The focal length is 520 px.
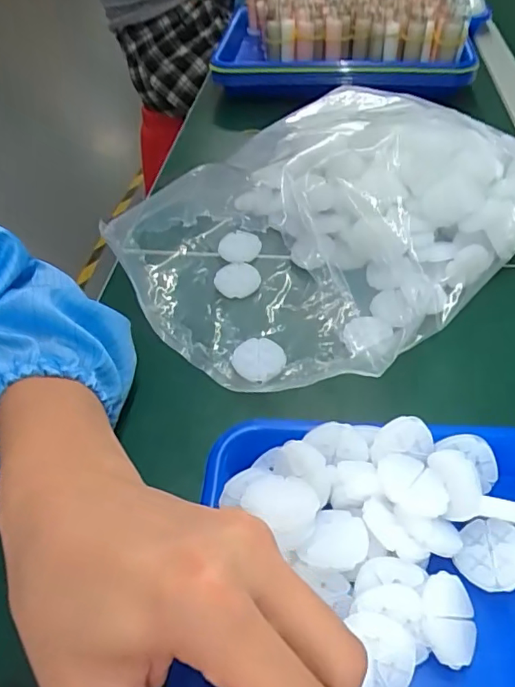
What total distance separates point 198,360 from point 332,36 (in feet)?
1.814

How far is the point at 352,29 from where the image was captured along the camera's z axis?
0.697 meters

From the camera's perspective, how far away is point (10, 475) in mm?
214

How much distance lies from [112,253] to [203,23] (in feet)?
3.421

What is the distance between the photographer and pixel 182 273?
17.73 inches

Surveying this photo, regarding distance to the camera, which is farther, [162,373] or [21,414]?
[162,373]

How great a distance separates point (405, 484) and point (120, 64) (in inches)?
52.84

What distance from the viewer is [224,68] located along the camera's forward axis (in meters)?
0.712

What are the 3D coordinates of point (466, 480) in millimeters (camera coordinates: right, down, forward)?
(104, 68, 259)

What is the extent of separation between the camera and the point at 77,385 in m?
0.287

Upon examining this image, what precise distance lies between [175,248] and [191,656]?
1.245 ft

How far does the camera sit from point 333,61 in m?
0.652

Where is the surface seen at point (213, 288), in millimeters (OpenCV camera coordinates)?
(-37, -47, 437)

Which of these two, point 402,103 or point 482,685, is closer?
point 482,685

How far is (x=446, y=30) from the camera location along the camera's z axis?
0.658 meters

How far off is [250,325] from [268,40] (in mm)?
506

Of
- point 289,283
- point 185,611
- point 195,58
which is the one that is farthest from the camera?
point 195,58

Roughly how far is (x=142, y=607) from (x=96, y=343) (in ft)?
0.622

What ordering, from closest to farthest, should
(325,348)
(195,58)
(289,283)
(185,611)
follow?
(185,611)
(325,348)
(289,283)
(195,58)

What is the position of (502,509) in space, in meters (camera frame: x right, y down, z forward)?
(0.120, 0.081, 0.254)

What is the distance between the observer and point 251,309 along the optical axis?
1.371 feet

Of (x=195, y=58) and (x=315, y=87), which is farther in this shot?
(x=195, y=58)

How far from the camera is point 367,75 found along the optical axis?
24.49 inches
